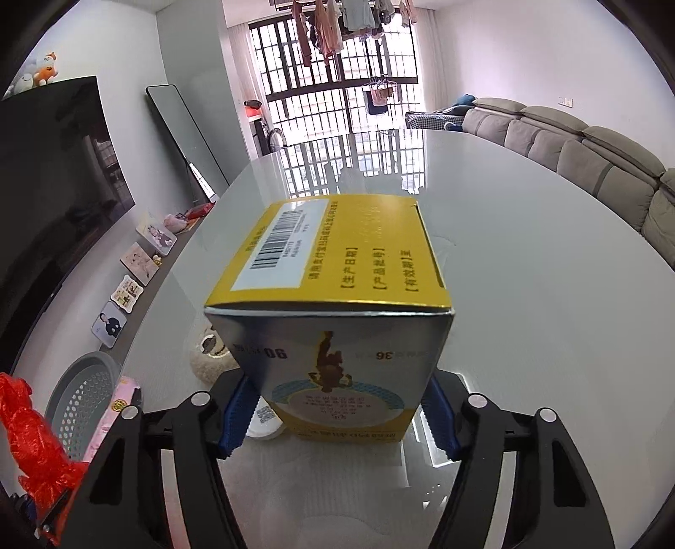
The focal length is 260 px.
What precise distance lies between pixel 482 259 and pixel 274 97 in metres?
4.006

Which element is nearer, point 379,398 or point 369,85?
point 379,398

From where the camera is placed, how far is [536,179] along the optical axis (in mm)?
404

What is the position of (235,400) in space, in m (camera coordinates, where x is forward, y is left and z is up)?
(0.077, 0.035, -0.038)

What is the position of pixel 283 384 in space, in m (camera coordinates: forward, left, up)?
(0.086, 0.019, -0.034)

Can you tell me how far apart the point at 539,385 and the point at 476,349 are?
0.059 metres

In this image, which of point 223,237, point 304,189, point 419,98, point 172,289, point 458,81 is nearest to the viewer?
point 172,289

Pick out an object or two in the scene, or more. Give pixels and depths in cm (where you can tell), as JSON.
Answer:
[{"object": "sofa", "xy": [591, 169]}, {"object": "glossy white table", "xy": [527, 296], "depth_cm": 19.5}, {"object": "pink packet", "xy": [114, 414]}, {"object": "upright yellow carton", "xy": [338, 304], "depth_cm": 5.9}]

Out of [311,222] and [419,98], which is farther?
[419,98]

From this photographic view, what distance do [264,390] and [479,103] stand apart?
3325 millimetres

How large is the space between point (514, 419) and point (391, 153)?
64.3 cm

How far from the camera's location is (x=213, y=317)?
0.063 m

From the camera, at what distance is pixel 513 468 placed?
0.100 meters

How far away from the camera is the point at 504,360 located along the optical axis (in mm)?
157

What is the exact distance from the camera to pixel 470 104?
89.75 inches

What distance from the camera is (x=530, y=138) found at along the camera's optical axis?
1.468m

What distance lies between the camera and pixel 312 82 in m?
2.906

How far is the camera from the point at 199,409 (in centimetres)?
6.8
